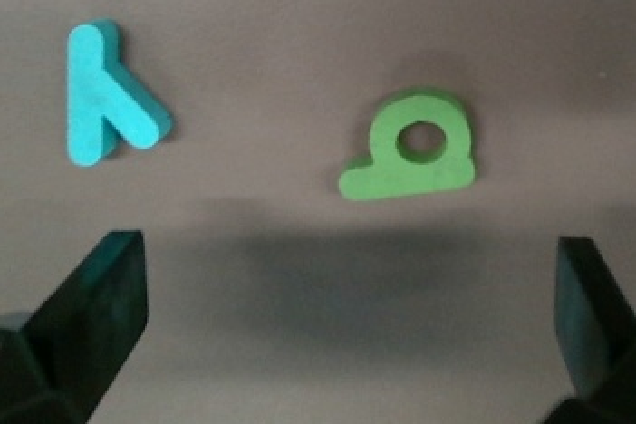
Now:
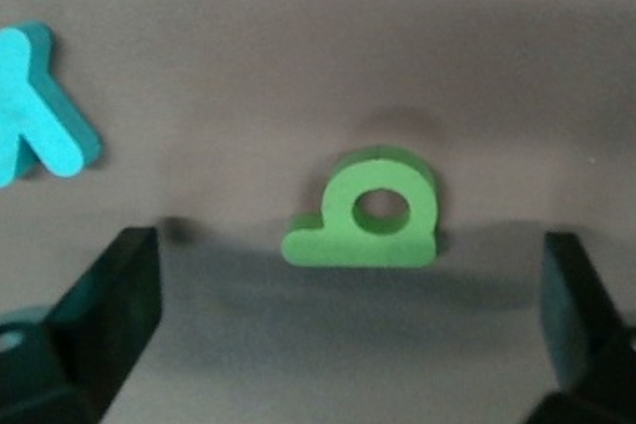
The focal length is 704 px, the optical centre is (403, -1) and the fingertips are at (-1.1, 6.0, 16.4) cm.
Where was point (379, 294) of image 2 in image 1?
[429, 226]
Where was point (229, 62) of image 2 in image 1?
[272, 31]
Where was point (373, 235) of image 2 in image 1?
[417, 164]
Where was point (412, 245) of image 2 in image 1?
[453, 169]
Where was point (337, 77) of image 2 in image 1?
[369, 31]
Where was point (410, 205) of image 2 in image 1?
[446, 133]
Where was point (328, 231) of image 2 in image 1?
[378, 165]
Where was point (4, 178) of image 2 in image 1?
[93, 156]
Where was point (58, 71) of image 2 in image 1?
[128, 59]
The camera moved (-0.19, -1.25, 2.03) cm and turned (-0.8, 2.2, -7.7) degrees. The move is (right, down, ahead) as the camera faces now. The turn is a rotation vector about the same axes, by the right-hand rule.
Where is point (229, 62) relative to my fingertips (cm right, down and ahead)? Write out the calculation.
In image 1: (272, 31)
Lens distortion: small
Corrected for the turn = (272, 31) rotated by (0.8, -2.2, 7.7) degrees = (241, 2)
Shift in y = 2 - 62 = -60 px
Pixels from centre = 2 - (-1) = 3 px
Depth = (focal length * move down - pixels from centre * move ahead) / shift = (704 * (-1.25) - 3 * 2.03) / (-60) = (-880 - 6.09) / (-60) = -886.09 / (-60) = 14.8 cm
Right of the camera = (x - centre x) * depth / focal length = (229 - 403) * 14.8 / 704 = -3.7 cm
Down from the camera = (y - centre y) * depth / focal length = (62 - (-1)) * 14.8 / 704 = 1.3 cm
From the fingertips = (right, down, depth) - fingertips = (-3.7, 1.3, 14.8) - (-1.1, 6.0, 16.4) = (-2.6, -4.7, -1.6) cm
Between the fingers? no
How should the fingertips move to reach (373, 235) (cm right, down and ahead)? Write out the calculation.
In image 1: (417, 164)
Lens distortion: small
Corrected for the turn = (417, 164) rotated by (0.8, -2.2, 7.7) degrees = (369, 152)
Shift in y = 152 - 235 = -83 px
Pixels from centre = 152 - (-1) = 153 px
Depth = (focal length * move down - pixels from centre * move ahead) / shift = (704 * (-1.25) - 153 * 2.03) / (-83) = (-880 - 310.59) / (-83) = -1190.59 / (-83) = 14.3 cm
Right of the camera = (x - centre x) * depth / focal length = (373 - 403) * 14.3 / 704 = -0.6 cm
Down from the camera = (y - centre y) * depth / focal length = (235 - (-1)) * 14.3 / 704 = 4.8 cm
From the fingertips = (right, down, depth) - fingertips = (-0.6, 4.8, 14.3) - (-1.1, 6.0, 16.4) = (0.5, -1.2, -2.1) cm
Between the fingers? maybe
